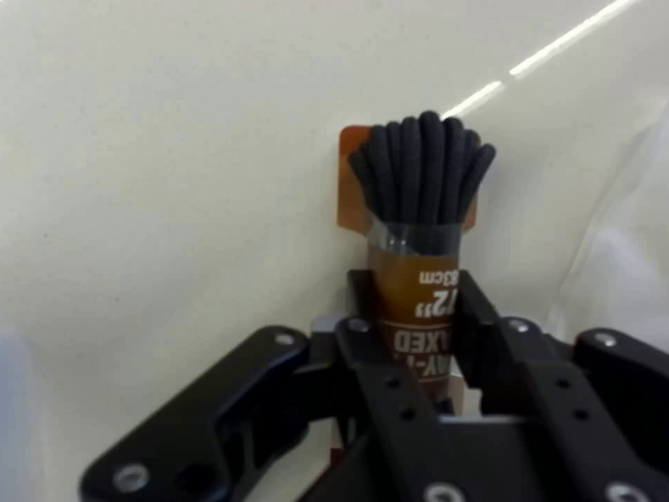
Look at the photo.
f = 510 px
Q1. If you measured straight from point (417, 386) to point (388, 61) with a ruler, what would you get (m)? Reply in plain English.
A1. They're about 0.114m apart.

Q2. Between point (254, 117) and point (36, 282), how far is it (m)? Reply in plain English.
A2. Looks like 0.093m.

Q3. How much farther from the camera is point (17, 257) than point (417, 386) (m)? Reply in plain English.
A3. 0.072m farther.

